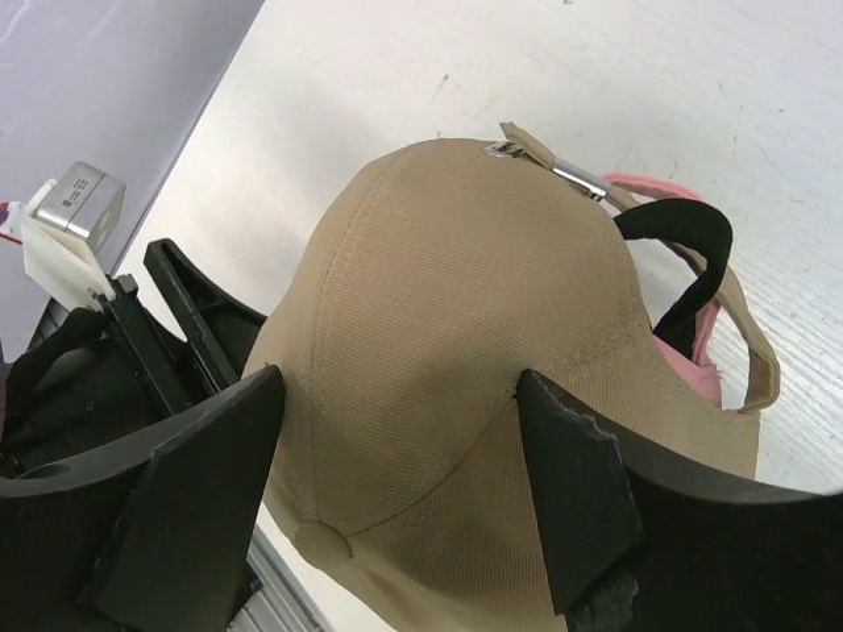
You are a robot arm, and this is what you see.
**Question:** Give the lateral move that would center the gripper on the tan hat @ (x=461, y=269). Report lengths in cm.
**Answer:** 1.7 right

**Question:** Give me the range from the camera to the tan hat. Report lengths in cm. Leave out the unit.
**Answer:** 14.2

